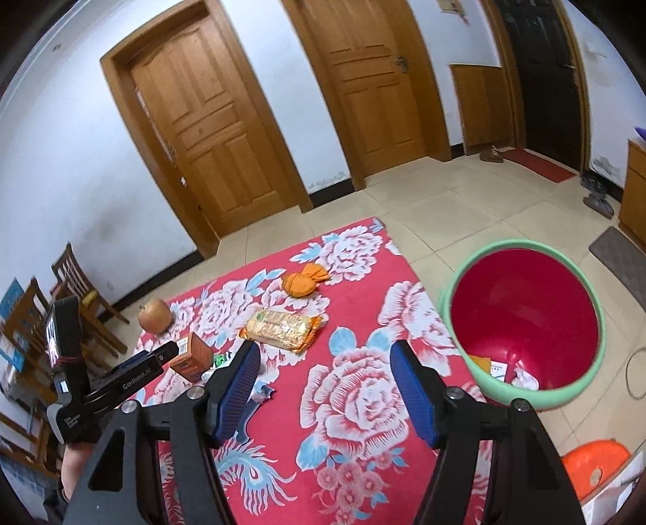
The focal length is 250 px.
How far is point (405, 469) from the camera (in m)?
0.152
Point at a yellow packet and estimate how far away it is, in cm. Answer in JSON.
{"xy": [286, 330], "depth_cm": 28.7}
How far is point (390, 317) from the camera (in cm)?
27.3
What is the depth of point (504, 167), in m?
1.489
